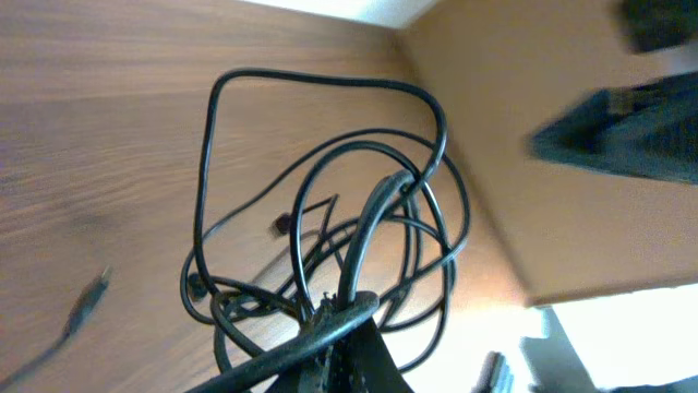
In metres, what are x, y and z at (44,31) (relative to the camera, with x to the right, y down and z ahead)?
(-0.273, -0.148, 0.314)

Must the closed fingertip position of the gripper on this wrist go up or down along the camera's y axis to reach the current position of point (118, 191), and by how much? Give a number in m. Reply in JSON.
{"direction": "up", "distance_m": 0.039}

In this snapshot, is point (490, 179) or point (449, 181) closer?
point (449, 181)

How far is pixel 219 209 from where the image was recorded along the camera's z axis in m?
0.374

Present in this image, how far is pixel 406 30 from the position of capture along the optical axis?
38.02 inches

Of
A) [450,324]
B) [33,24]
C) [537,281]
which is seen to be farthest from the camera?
[537,281]

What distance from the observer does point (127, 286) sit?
287mm

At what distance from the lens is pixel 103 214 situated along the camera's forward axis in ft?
0.964

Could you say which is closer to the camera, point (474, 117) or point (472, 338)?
point (472, 338)

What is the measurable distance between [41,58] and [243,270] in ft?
0.849

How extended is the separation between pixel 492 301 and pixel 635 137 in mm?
642

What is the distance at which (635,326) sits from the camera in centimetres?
191.1

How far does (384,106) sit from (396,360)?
1.576ft

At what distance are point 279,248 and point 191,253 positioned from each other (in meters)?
0.104

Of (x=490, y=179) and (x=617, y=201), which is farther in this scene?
(x=490, y=179)

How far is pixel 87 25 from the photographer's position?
34.4 centimetres

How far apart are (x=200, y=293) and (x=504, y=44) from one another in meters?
0.869

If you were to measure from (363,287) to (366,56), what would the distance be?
1.662ft

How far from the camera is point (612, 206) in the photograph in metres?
0.804

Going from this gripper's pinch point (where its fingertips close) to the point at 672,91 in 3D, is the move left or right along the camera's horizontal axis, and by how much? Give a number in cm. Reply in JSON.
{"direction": "right", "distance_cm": 19.6}

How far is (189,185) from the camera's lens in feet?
1.179

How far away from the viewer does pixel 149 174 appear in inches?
13.16

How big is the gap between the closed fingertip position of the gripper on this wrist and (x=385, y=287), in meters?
0.439

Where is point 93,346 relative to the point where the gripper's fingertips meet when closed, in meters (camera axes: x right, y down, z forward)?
(-0.188, 0.076, 0.163)

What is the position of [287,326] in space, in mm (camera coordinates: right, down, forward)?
(-68, 139, 380)

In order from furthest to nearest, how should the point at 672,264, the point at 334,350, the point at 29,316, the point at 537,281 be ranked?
the point at 537,281 → the point at 672,264 → the point at 29,316 → the point at 334,350

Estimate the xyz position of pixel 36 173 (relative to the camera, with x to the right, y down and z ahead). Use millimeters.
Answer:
(-243, -19, 272)
